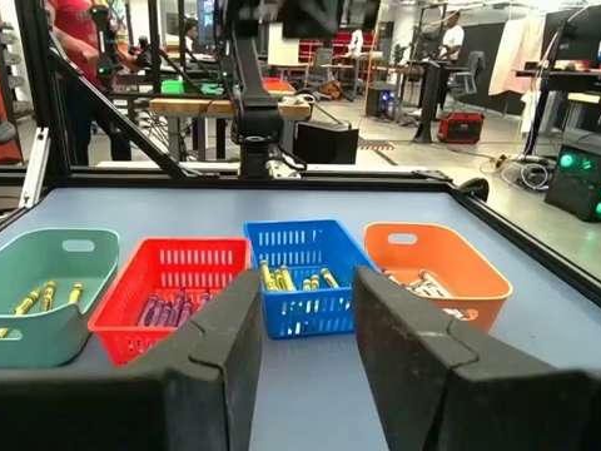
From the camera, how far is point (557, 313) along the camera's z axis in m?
0.436

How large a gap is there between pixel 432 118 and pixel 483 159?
2.254ft

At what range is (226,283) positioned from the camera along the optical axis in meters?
0.427

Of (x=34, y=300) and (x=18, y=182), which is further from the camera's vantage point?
(x=18, y=182)

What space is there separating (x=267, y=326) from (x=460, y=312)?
0.527 ft

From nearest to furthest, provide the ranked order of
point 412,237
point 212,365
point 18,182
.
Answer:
1. point 212,365
2. point 412,237
3. point 18,182

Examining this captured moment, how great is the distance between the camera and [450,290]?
0.451 m

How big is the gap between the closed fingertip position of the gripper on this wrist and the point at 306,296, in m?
0.230

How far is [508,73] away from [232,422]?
4.671 meters

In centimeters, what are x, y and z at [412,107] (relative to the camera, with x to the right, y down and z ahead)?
(122.7, -130.8, 461.8)

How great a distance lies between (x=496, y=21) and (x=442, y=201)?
4.115m

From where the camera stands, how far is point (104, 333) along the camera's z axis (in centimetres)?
27.2

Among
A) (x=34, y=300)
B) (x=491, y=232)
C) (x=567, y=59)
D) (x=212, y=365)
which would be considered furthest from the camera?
(x=567, y=59)

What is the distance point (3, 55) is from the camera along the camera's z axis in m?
2.890

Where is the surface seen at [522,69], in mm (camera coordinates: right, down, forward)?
(2054, -1449, 3946)

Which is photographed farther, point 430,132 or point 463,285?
point 430,132

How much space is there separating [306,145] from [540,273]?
249.7cm

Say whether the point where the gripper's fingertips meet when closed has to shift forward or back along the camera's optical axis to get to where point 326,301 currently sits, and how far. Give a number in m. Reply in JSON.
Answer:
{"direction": "forward", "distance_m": 0.236}

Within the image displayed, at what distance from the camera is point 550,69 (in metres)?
3.609

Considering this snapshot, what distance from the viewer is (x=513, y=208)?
3.437 meters

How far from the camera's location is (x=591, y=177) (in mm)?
3112

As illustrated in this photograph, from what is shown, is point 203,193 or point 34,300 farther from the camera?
point 203,193

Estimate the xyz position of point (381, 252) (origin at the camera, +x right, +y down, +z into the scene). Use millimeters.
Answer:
(92, 31, 479)

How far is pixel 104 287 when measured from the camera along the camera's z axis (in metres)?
0.360

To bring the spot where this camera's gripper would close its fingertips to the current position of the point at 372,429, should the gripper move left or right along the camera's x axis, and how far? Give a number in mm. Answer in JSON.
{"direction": "right", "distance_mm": 47}

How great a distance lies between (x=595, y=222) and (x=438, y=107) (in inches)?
78.06

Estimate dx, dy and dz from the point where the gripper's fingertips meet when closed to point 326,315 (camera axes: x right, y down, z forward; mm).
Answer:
(20, 59, 246)
